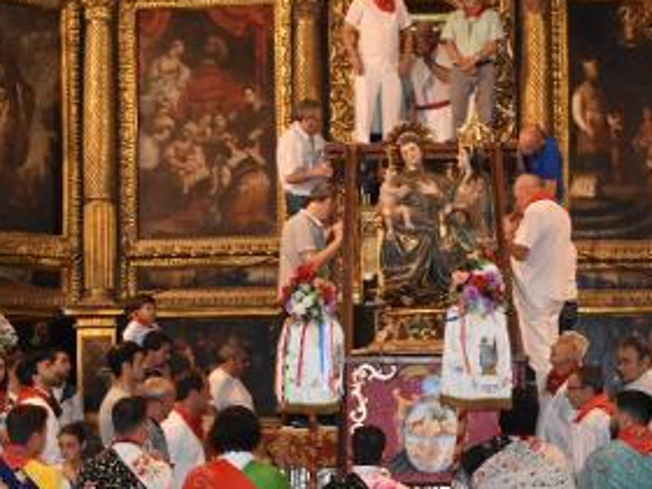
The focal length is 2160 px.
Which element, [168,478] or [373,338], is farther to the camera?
[373,338]

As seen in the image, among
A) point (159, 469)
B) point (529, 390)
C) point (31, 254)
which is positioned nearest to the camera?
point (159, 469)

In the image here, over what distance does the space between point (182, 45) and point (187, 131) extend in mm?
968

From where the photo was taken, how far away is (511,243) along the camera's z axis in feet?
56.5

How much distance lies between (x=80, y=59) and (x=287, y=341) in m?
9.23

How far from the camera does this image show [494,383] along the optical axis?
15128 mm

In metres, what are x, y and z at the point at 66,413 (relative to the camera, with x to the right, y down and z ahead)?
(-2.44, 1.59, 20.30)

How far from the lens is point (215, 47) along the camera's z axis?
24277mm

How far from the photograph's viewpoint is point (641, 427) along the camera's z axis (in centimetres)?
1277

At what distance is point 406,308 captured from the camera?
17.4 meters

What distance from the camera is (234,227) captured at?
23981 mm

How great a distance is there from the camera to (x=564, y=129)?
943 inches

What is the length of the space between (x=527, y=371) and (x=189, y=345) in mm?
7537

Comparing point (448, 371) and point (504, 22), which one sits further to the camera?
point (504, 22)

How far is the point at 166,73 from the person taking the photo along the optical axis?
79.6 feet

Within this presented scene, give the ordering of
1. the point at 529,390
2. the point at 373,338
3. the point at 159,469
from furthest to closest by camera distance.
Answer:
1. the point at 373,338
2. the point at 529,390
3. the point at 159,469

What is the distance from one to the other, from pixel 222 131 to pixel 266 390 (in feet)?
9.71

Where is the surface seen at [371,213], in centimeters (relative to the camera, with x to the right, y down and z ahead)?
(45, -31, 2163)

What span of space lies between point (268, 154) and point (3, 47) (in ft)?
10.3

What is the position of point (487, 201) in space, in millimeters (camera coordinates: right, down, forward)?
(1374, -366, 18332)

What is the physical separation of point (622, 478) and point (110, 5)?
42.3 feet

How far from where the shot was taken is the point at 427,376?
54.7ft

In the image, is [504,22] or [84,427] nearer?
[84,427]
